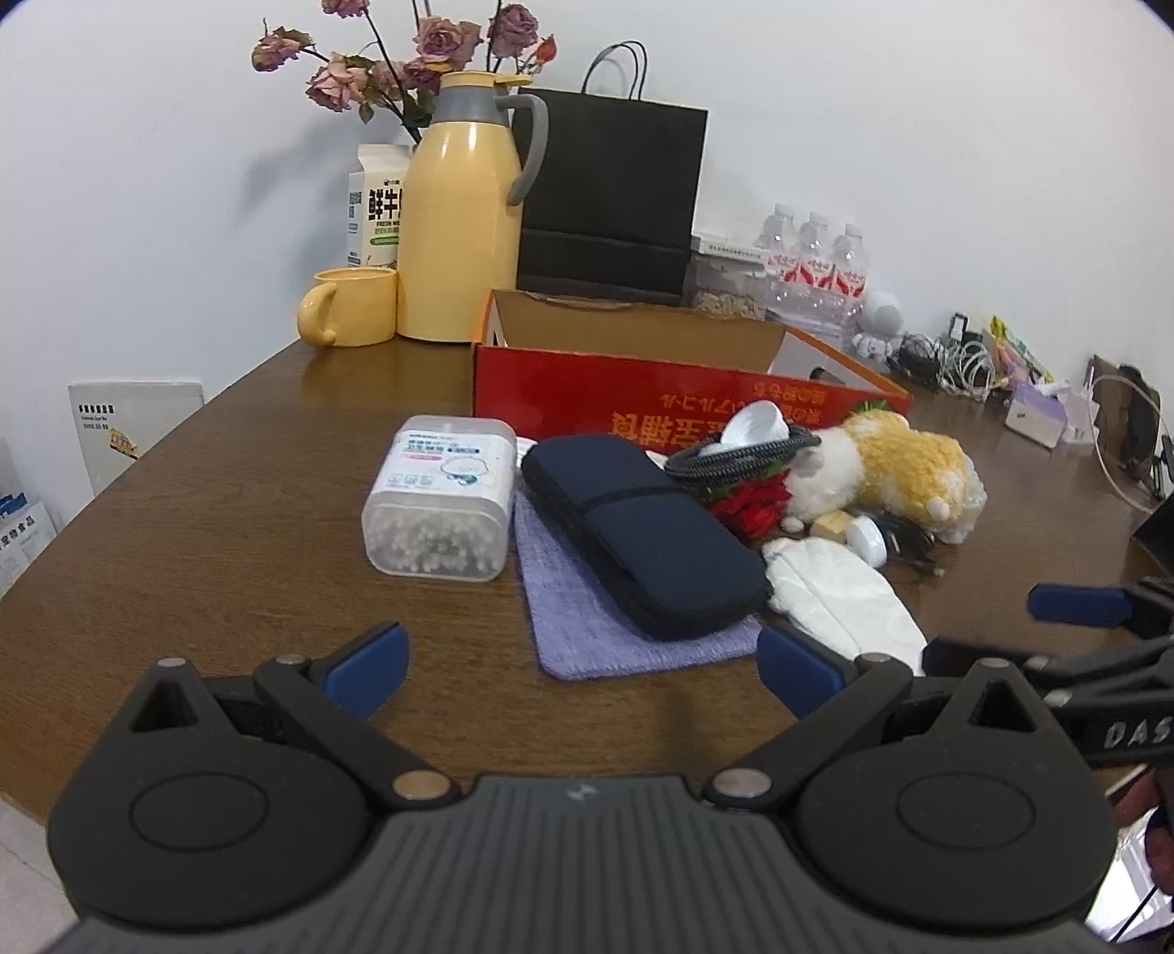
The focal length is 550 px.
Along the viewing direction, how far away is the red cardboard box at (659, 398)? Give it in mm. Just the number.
343
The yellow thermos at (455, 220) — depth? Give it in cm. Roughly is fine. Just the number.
51
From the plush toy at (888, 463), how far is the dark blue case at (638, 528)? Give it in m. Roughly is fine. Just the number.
0.16
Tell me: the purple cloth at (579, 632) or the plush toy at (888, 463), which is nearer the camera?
purple cloth
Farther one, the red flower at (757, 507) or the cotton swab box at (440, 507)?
red flower
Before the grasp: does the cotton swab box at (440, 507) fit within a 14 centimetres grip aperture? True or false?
True
